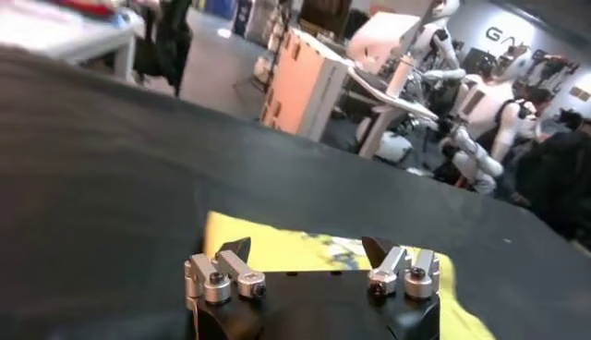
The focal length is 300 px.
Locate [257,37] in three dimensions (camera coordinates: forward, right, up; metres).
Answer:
(5.687, -0.735, 2.509)

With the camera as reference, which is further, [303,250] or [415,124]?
[415,124]

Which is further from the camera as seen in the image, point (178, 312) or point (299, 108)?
point (299, 108)

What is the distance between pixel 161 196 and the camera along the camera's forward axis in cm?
35.0

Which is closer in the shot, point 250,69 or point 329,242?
point 329,242

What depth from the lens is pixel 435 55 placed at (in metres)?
2.829

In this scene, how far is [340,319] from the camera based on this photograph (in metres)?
0.132

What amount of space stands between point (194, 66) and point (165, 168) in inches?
140.02

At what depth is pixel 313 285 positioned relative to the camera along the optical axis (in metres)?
0.158

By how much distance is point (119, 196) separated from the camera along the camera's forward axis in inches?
12.90

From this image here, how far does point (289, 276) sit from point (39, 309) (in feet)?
0.614

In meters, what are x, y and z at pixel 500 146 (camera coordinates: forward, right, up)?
(1.832, 1.248, 0.149)

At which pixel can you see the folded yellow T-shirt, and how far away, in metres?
[277,254], 0.311 metres

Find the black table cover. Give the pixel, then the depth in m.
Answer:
(102, 175), 0.345 m

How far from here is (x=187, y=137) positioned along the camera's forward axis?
0.481m

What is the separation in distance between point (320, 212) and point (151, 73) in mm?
1608

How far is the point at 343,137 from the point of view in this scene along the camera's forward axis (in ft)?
10.689

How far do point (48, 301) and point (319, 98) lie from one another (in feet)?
3.685

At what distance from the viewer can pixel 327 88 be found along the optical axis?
3.992ft
